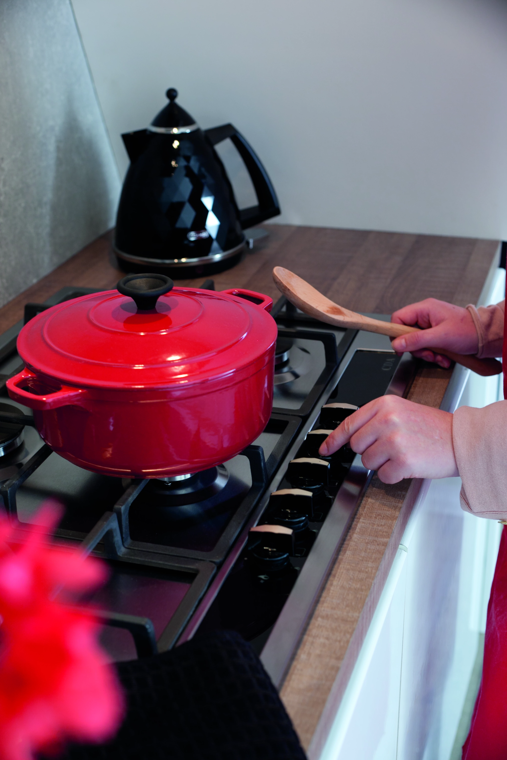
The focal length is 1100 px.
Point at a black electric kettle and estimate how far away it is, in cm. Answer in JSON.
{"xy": [185, 197], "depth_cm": 148.8}
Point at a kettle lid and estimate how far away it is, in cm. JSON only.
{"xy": [172, 117], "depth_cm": 149.1}
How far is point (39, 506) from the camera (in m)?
1.105
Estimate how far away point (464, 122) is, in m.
1.581
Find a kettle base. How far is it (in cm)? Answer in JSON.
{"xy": [180, 264], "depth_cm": 152.5}
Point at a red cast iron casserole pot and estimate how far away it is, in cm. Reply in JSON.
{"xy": [150, 377], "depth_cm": 97.4}
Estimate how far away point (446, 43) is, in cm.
153.2
